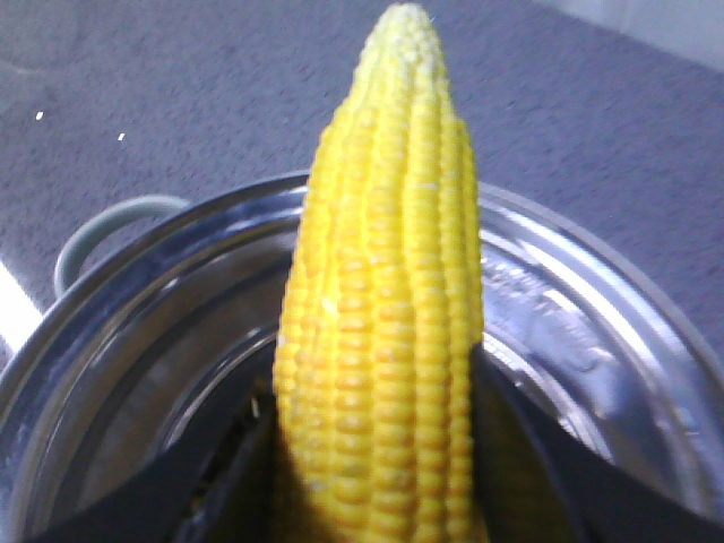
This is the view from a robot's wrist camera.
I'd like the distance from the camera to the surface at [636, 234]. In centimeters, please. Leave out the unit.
36.3
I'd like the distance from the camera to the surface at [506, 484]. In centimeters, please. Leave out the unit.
7.3
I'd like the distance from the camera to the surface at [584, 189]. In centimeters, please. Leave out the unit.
38.8
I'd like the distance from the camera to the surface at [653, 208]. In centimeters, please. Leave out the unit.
37.4
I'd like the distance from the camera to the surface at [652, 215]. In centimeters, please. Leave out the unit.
37.1
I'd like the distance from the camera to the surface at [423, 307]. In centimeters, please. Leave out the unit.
9.5
